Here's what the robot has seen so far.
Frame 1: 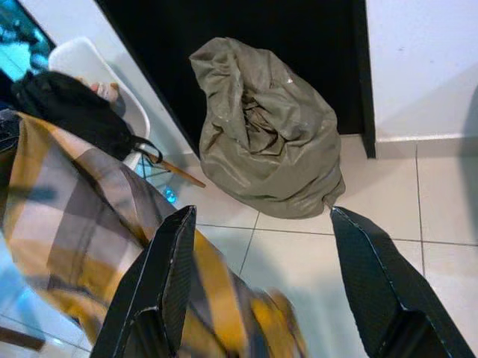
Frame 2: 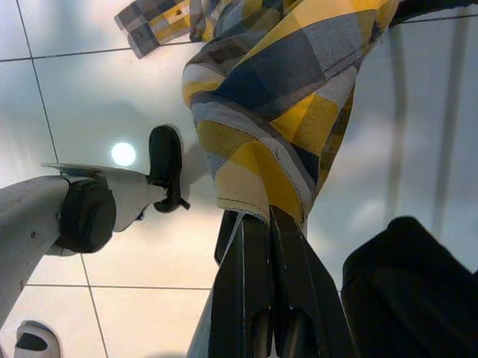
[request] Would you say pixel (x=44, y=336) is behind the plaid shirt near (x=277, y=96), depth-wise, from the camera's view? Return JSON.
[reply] {"value": true}
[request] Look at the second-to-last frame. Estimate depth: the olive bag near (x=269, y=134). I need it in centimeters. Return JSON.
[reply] {"value_cm": 93.6}
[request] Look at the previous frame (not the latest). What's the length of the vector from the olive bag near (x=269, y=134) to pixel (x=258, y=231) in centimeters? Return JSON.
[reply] {"value_cm": 39.9}
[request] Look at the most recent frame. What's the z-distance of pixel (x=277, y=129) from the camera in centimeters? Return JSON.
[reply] {"value_cm": 15.1}
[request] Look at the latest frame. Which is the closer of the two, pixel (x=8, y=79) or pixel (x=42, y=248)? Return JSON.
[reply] {"value": "pixel (x=42, y=248)"}
